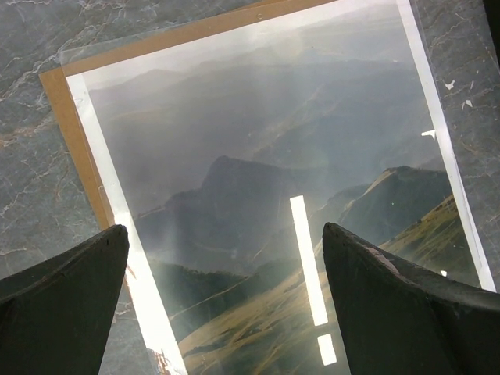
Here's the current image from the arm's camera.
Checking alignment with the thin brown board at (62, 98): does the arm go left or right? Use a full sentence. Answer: Measured against the claw, the thin brown board at (62, 98) lies left.
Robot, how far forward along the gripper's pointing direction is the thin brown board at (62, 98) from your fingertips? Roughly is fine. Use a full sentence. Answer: The approach-axis offset between the TCP and the thin brown board at (62, 98) is 0.14 m.
